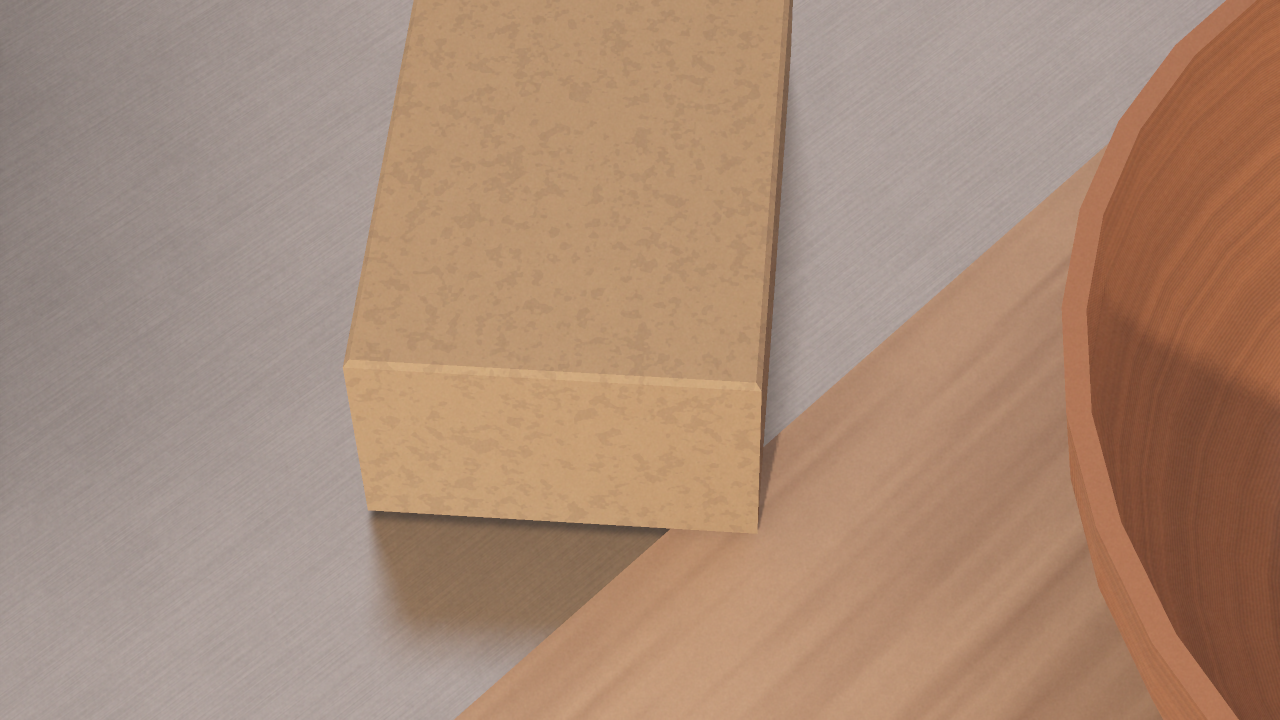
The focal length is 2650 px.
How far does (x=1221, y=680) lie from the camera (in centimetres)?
33.8

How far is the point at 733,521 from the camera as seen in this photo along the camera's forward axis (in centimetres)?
37.7

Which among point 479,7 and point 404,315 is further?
point 479,7

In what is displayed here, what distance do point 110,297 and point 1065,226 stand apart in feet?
0.488

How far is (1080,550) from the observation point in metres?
0.377

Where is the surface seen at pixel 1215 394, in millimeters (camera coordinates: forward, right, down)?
(365, 79, 5)

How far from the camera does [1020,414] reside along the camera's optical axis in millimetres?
392

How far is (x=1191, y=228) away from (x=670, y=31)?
3.26 inches

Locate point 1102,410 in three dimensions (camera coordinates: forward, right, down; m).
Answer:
(0.336, 0.059, 0.006)

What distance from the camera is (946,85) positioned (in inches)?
17.07

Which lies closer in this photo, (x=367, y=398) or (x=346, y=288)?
(x=367, y=398)

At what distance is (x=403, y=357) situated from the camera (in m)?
0.356

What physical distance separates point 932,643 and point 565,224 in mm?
78

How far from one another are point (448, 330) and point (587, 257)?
0.89 inches

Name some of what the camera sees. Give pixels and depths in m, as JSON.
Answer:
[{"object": "box", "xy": [575, 263], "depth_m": 0.365}]

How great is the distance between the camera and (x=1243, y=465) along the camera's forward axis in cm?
36.6

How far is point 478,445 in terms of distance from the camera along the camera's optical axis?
0.368 metres

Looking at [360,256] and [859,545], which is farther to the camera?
[360,256]
